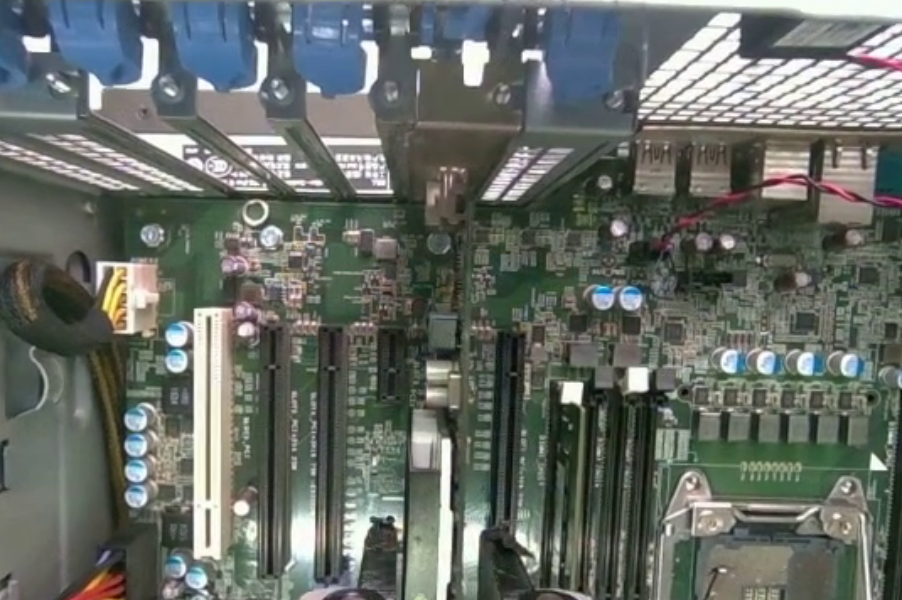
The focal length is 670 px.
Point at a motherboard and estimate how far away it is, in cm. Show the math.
Pixel: (370, 385)
Edges: (128, 476), (898, 417)
Apparent span = sqrt((898 - 128)^2 + (476 - 417)^2) = 772 px
Physical span: about 27.2 cm
Distance from the camera = focal length * physical span / apparent span = 670 * 27.2 / 772 = 23.6 cm
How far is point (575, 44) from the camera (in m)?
0.11
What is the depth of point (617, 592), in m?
0.24
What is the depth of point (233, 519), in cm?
23.6
